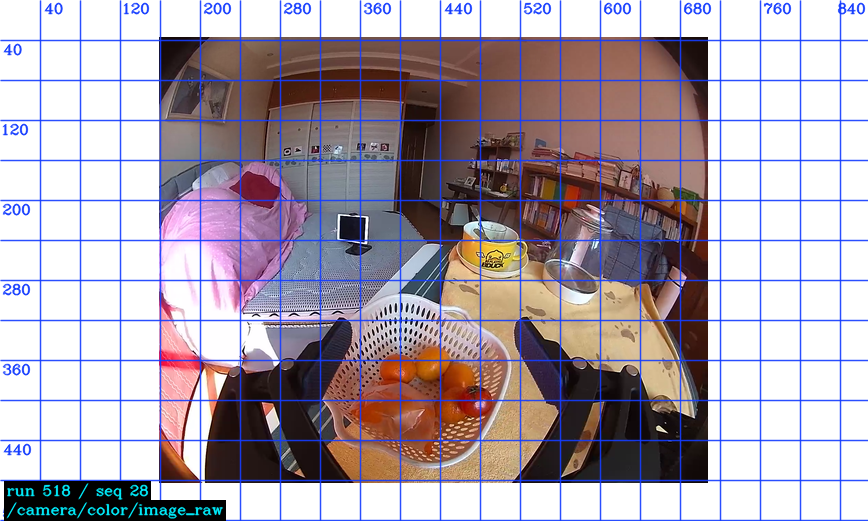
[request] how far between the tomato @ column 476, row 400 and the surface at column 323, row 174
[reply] Best guess: 3.641 m.
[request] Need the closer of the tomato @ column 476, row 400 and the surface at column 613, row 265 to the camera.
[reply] Pretty sure it's the tomato @ column 476, row 400.
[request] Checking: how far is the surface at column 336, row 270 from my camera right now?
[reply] Roughly 1.061 m.
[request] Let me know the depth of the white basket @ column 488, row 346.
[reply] Roughly 0.216 m from the viewpoint.
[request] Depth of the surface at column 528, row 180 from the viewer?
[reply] Close to 1.767 m.
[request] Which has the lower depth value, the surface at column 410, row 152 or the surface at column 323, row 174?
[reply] The surface at column 323, row 174, I think.
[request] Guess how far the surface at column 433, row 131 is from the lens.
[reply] Close to 4.481 m.
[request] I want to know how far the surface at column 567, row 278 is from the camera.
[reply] It's roughly 0.381 m from the lens.
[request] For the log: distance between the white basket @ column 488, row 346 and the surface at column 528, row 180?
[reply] My estimate is 1.980 m.
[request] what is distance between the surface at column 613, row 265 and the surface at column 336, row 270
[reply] I get 1.585 m.
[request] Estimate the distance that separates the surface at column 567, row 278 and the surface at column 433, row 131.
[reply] roughly 5.223 m
